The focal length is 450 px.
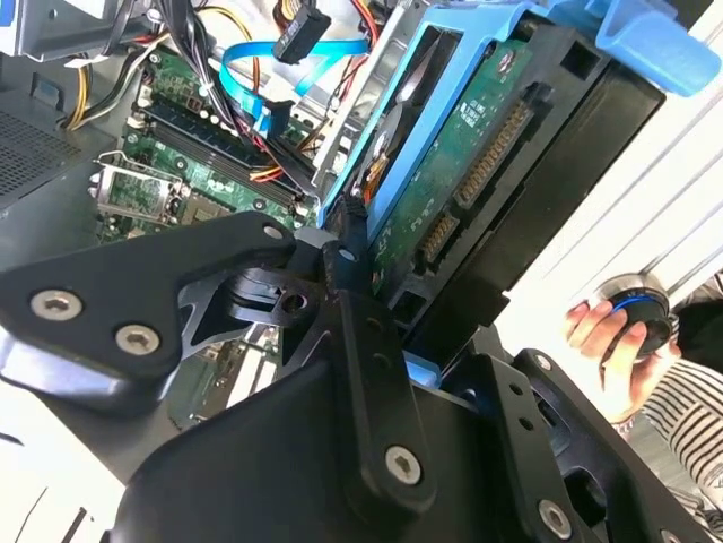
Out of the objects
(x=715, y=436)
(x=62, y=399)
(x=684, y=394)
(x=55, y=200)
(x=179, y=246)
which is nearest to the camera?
(x=62, y=399)

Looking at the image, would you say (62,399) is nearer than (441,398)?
Yes

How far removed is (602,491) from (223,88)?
298mm

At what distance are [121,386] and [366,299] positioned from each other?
0.170 feet

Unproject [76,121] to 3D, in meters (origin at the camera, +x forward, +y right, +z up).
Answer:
(0.357, -0.228, 0.119)

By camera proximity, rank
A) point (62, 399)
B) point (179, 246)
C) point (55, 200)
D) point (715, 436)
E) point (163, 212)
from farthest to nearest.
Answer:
point (715, 436) → point (163, 212) → point (55, 200) → point (179, 246) → point (62, 399)

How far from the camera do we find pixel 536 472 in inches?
2.88

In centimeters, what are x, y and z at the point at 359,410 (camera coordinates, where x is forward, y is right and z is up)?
(6.8, 0.0, -2.1)

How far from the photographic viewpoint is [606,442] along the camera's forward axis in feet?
0.310

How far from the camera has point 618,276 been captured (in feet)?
1.448

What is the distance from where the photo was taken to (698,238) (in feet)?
1.357

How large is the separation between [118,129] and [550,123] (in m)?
0.398

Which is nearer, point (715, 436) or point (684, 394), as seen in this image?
point (715, 436)

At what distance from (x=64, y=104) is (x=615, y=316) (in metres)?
0.524

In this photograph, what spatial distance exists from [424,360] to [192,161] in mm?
335

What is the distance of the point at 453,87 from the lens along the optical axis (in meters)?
0.113

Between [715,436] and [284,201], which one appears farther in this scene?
[715,436]

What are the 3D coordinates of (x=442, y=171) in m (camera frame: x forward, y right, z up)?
(0.108, 0.020, 0.024)

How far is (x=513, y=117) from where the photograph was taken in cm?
8.9

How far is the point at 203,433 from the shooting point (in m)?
0.061

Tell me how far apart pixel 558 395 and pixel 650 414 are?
80.4cm

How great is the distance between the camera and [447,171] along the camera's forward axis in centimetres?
10.5

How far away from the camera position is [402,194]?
0.418 ft
